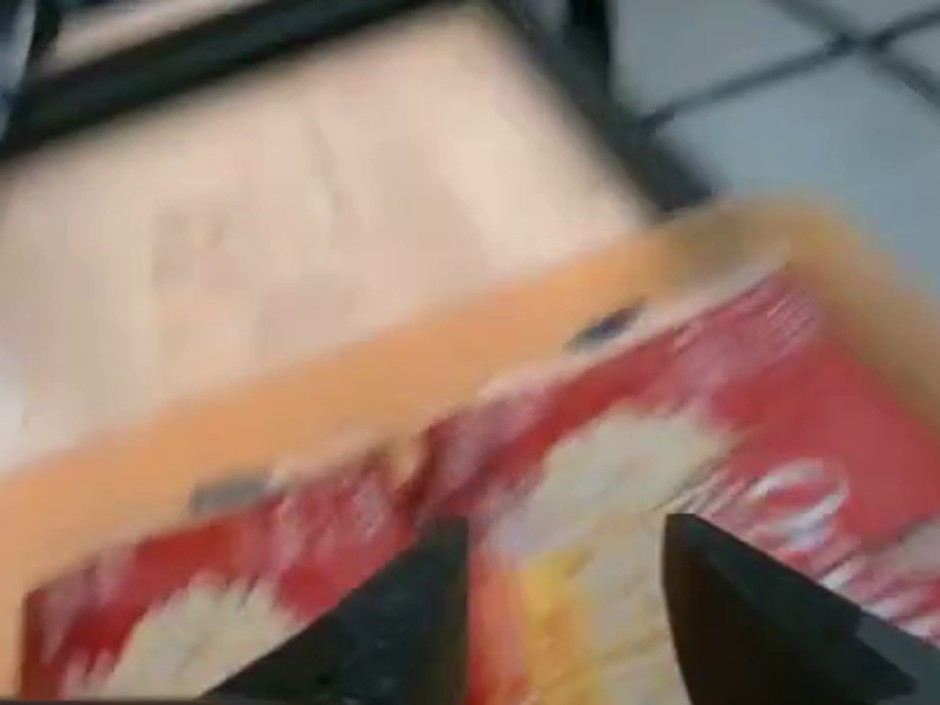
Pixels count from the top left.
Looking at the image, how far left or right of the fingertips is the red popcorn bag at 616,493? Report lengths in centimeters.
Right: 1.5 centimeters.

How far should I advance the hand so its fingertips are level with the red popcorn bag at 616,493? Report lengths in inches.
1.6 inches.

